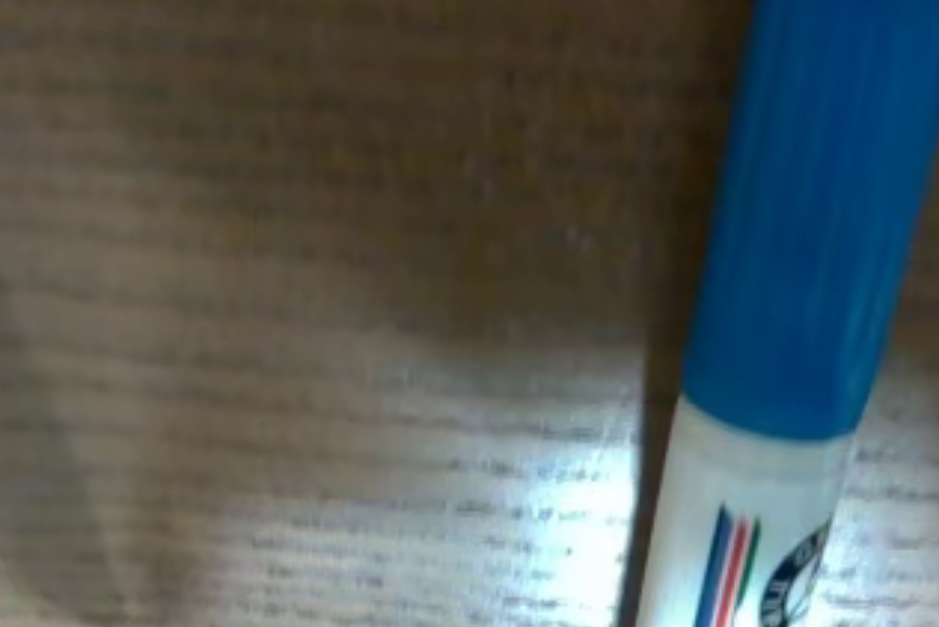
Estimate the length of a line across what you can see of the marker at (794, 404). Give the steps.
True size ≈ 1.4 cm
Endpoints: (683, 383), (858, 416)
Size in pixels = √((858 − 683)² + (416 − 383)²) = 178 px
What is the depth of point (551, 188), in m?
0.082
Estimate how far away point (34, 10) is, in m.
0.077
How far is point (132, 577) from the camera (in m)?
0.101
